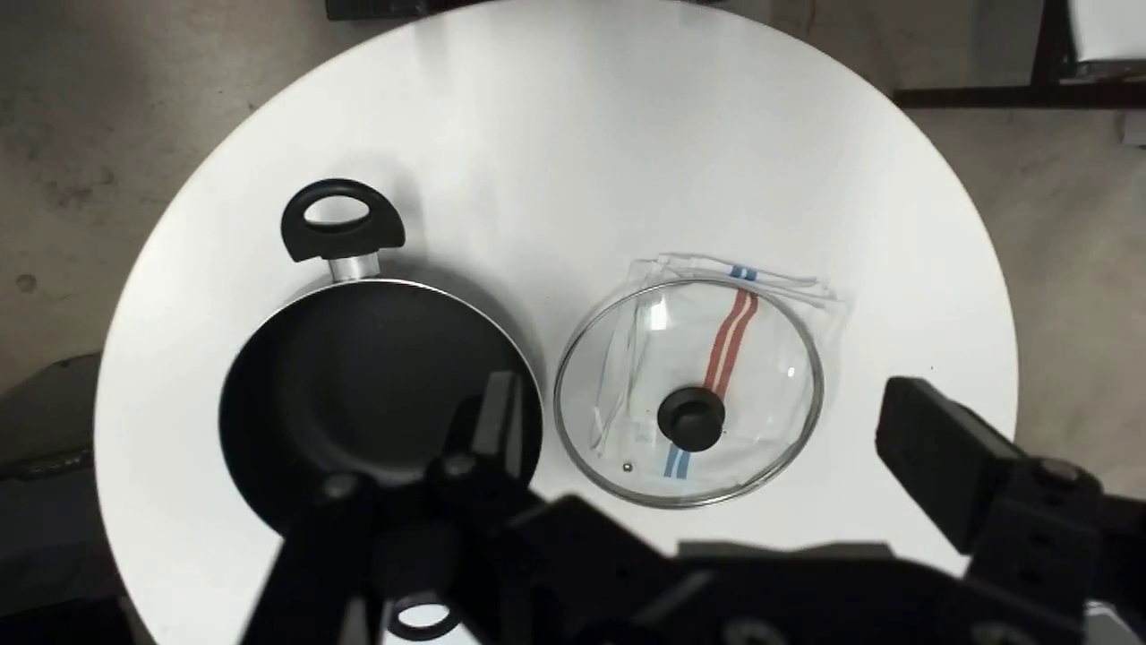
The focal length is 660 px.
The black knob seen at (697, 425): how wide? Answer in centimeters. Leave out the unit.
6.0
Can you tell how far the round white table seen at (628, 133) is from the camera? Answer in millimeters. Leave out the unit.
557
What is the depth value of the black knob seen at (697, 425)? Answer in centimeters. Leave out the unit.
58.1
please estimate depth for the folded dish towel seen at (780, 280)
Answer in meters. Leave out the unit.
0.608
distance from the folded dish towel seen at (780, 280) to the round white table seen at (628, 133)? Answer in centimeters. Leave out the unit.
19.6
